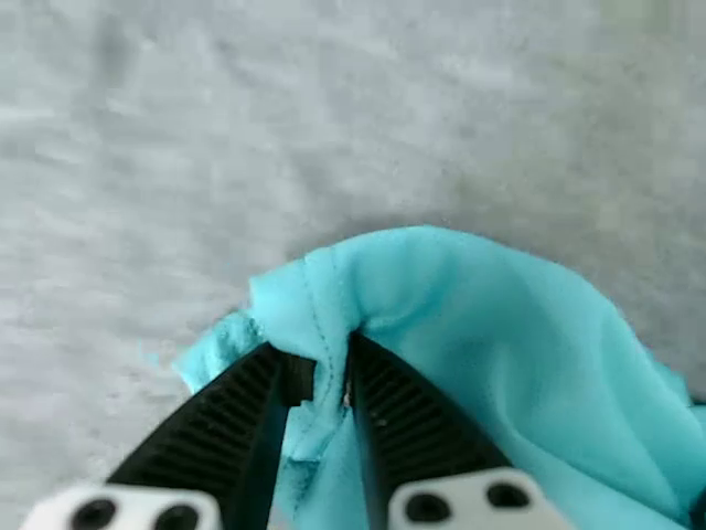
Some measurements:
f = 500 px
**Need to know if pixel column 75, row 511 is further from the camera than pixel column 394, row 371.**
No

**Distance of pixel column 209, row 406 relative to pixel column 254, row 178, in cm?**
5.7

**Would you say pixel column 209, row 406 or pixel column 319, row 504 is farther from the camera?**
pixel column 319, row 504

